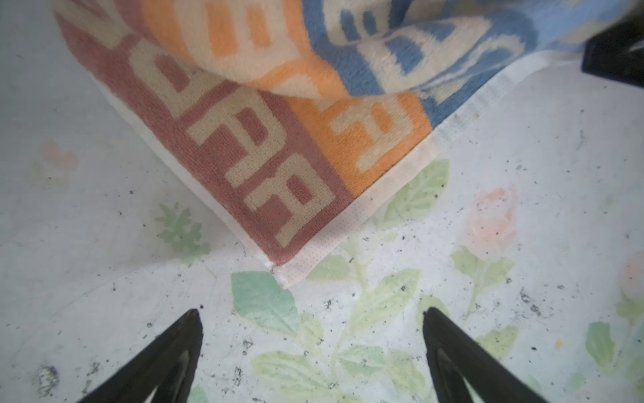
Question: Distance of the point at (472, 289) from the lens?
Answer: 16.3 centimetres.

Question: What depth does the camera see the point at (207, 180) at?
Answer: Roughly 12.3 centimetres.

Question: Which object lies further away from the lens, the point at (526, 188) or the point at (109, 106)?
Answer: I'd go with the point at (526, 188).

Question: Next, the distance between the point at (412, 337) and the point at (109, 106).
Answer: I get 22.3 centimetres.

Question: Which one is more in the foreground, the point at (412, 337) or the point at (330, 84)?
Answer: The point at (330, 84).

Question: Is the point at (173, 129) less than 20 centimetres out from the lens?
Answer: yes

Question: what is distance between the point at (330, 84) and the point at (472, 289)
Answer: It's about 16.7 centimetres.

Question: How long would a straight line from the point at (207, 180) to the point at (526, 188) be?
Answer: Estimated: 20.9 centimetres.

